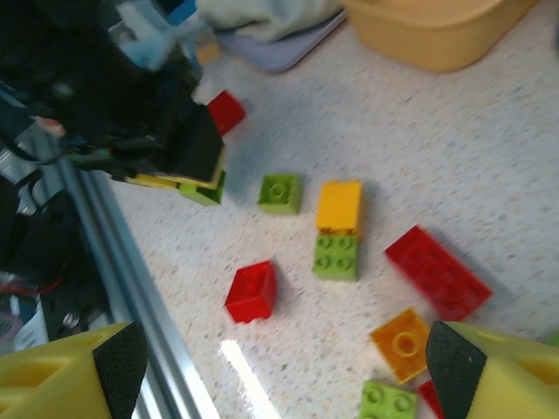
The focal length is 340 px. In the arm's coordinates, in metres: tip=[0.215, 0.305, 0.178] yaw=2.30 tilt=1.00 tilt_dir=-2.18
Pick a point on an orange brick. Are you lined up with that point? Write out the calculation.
Orange brick: at (400, 340)
Where the gripper would land if it went straight down: (371, 375)
Error right in the picture ≈ 0.025 m
Error up in the picture ≈ 0.016 m
Picture right, in the arm's axes = (cos(yaw), sin(yaw)) = (cos(2.30), sin(2.30)) = (-0.666, 0.746)
Picture up, in the arm's axes = (-sin(yaw), cos(yaw)) = (-0.746, -0.666)
Move = error right × picture right + error up × picture up = 0.025 × (-0.666, 0.746) + 0.016 × (-0.746, -0.666) = (-0.029, 0.008) m
New position = tip + move = (0.215, 0.305) + (-0.029, 0.008) = (0.186, 0.313) m
Distance to move = √((-0.029)² + 0.008²) = 0.030 m
Lined up (within 0.02 m)? 0.030 ≥ 0.02, so no
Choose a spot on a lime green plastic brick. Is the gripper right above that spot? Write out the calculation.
Lime green plastic brick: at (383, 401)
Where the gripper would land if it went straight down: (371, 375)
Error right in the picture ≈ 0.007 m
Error up in the picture ≈ -0.016 m
Picture right, in the arm's axes = (cos(yaw), sin(yaw)) = (cos(2.30), sin(2.30)) = (-0.666, 0.746)
Picture up, in the arm's axes = (-sin(yaw), cos(yaw)) = (-0.746, -0.666)
Move = error right × picture right + error up × picture up = 0.007 × (-0.666, 0.746) + (-0.016) × (-0.746, -0.666) = (0.007, 0.016) m
New position = tip + move = (0.215, 0.305) + (0.007, 0.016) = (0.222, 0.321) m
Distance to move = √(0.007² + 0.016²) = 0.017 m
Lined up (within 0.02 m)? 0.017 < 0.02, so yes
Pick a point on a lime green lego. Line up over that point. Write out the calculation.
Lime green lego: at (336, 250)
Where the gripper would land if it went straight down: (371, 375)
Error right in the picture ≈ -0.012 m
Error up in the picture ≈ 0.084 m
Picture right, in the arm's axes = (cos(yaw), sin(yaw)) = (cos(2.30), sin(2.30)) = (-0.666, 0.746)
Picture up, in the arm's axes = (-sin(yaw), cos(yaw)) = (-0.746, -0.666)
Move = error right × picture right + error up × picture up = -0.012 × (-0.666, 0.746) + 0.084 × (-0.746, -0.666) = (-0.055, -0.065) m
New position = tip + move = (0.215, 0.305) + (-0.055, -0.065) = (0.160, 0.240) m
Distance to move = √((-0.055)² + (-0.065)²) = 0.085 m
Lined up already (within 0.02 m)? 0.085 ≥ 0.02, so no
